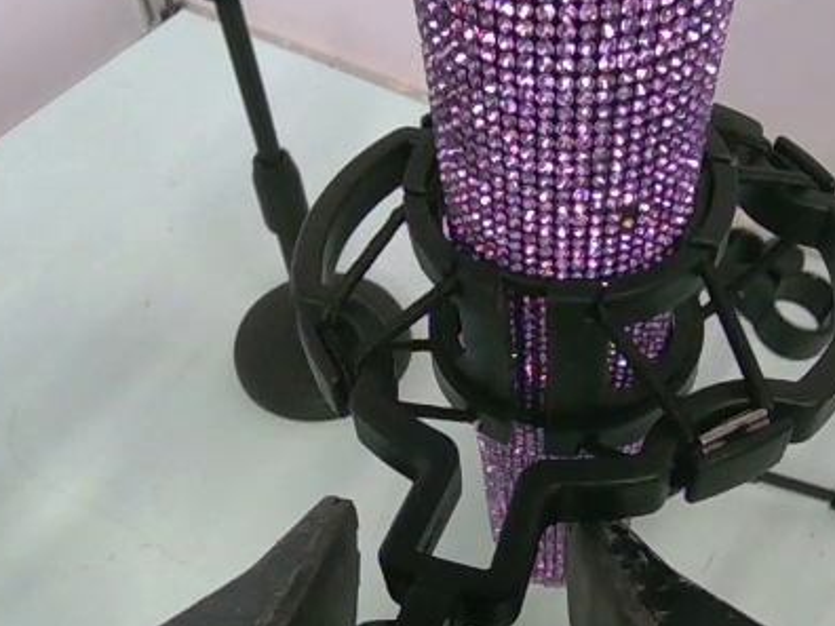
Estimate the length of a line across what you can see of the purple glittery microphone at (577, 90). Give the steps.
Actual size ≈ 3.7 cm
Endpoints: (431, 90), (713, 90)
Size in pixels = 713 − 431 = 282 px
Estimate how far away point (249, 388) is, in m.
0.544
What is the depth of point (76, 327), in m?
0.591
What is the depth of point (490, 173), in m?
0.125
